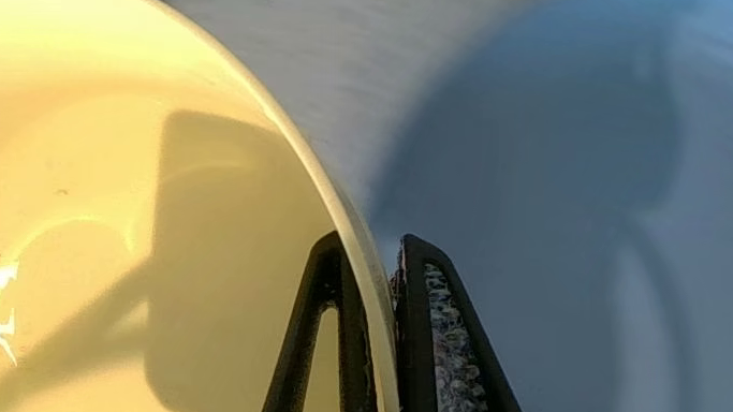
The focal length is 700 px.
What's the camera depth reading for the spot at <722, 94>? Tell me briefly.
Estimated at 27 cm.

Figure out whether the spot at <674, 179> or the spot at <75, 409> is nearer the camera. Tell me briefly.
The spot at <75, 409> is closer.

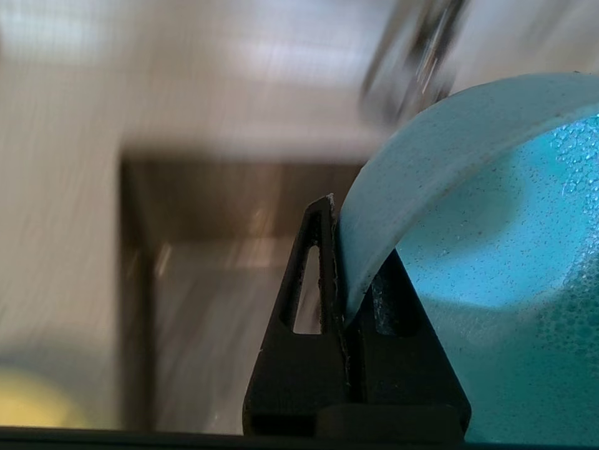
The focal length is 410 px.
What's the camera depth reading for the spot at <53, 135>? Tell me briefly.
Estimated at 31 cm.

Figure out whether the spot at <453, 322> or the spot at <12, 276> is nearer the camera. Tell me briefly.
The spot at <453, 322> is closer.

